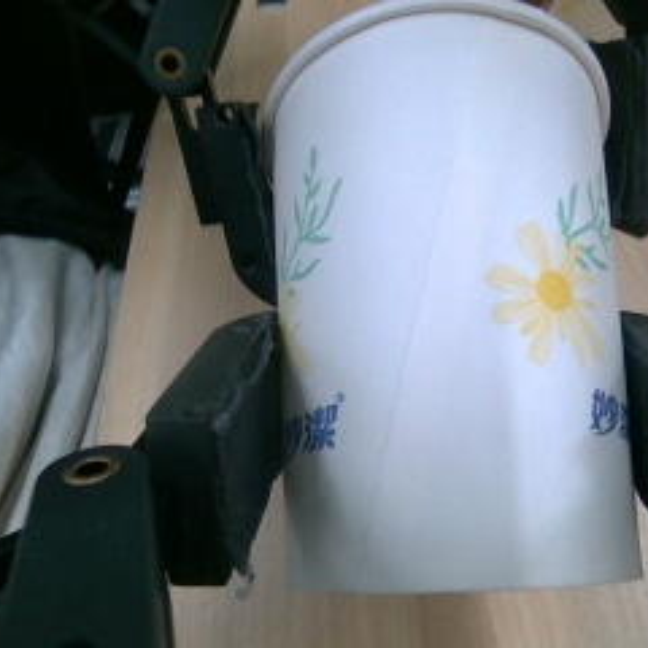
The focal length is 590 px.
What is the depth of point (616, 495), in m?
0.08
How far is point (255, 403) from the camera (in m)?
0.07
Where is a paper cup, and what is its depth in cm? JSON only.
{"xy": [433, 120], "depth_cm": 7.9}
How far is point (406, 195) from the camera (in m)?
0.08
